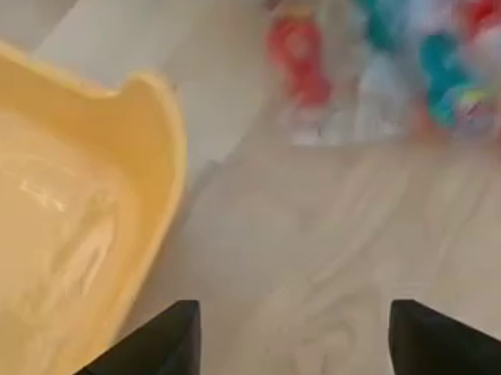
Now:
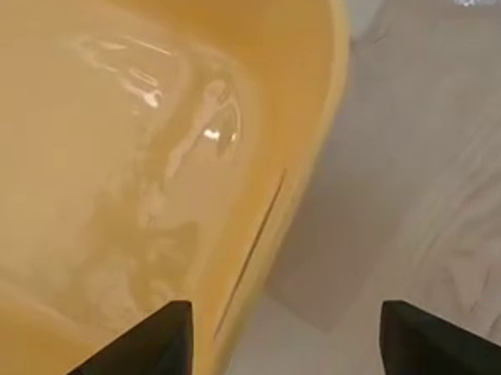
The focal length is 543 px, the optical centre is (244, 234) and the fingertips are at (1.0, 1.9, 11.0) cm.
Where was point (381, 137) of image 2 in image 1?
[240, 242]
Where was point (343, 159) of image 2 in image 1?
[209, 259]
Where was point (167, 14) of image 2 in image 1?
[66, 136]
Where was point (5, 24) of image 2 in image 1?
out of view
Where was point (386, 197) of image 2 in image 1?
[245, 290]
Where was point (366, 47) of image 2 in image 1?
[228, 169]
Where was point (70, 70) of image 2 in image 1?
out of view
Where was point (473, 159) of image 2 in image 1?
[312, 264]
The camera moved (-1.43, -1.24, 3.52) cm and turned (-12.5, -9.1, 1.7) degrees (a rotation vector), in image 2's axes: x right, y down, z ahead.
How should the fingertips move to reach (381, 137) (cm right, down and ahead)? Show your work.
In image 1: (240, 242)
Lens distortion: small
Corrected for the turn = (240, 242) rotated by (12.5, 9.1, -1.7) degrees = (326, 120)
Shift in x = 326 - 381 = -55 px
Pixels from centre = 326 - 244 = 82 px
Depth = (focal length × move right - pixels from centre × move ahead) / shift = (543 × (-1.43) - 82 × 3.52) / (-55) = (-776.49 - 288.64) / (-55) = -1065.13 / (-55) = 19.4 cm
Right of the camera = (x - centre x) × depth / focal length = (381 - 244) × 19.4 / 543 = 4.9 cm
Down from the camera = (y - centre y) × depth / focal length = (137 - 234) × 19.4 / 543 = -3.5 cm
Offset = (right, down, depth) - fingertips = (4.9, -3.5, 19.4) - (1.0, 1.9, 11.0) = (3.9, -5.4, 8.4) cm
Between the fingers? no
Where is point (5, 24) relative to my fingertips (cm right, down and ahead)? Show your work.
In image 1: out of view, so can't triangulate
Estimated depth ≈ 18.5 cm
Right of the camera = (x - centre x) × depth / focal length = (5 - 244) × 18.5 / 543 = -8.1 cm
Down from the camera = (y - centre y) × depth / focal length = (24 - 234) × 18.5 / 543 = -7.2 cm
Offset = (right, down, depth) - fingertips = (-8.1, -7.2, 18.5) - (1.0, 1.9, 11.0) = (-9.1, -9.1, 7.5) cm
Between the fingers? no
